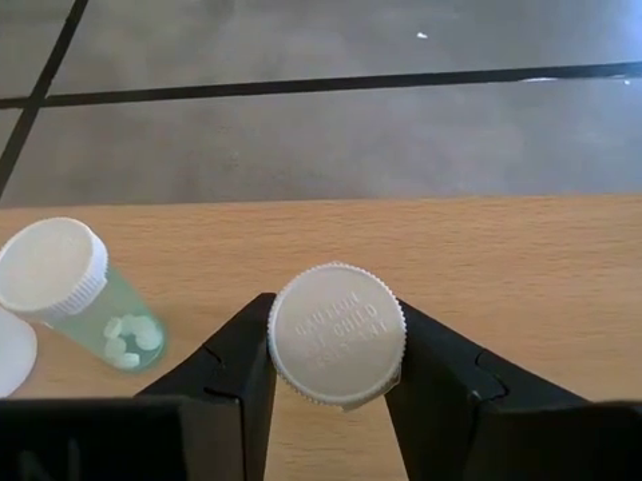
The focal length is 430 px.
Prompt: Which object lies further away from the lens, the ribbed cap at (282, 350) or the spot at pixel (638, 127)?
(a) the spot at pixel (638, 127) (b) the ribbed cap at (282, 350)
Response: (a) the spot at pixel (638, 127)

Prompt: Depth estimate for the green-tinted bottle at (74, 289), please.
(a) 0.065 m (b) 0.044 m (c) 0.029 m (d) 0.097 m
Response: (d) 0.097 m

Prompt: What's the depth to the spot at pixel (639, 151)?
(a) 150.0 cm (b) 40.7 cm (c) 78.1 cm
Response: (a) 150.0 cm

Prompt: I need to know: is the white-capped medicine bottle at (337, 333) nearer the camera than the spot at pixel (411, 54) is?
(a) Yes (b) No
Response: (a) Yes

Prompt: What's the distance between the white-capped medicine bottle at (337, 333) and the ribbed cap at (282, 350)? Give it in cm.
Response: 1.1 cm

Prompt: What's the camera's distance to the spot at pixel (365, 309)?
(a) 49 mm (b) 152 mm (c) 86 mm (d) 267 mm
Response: (c) 86 mm

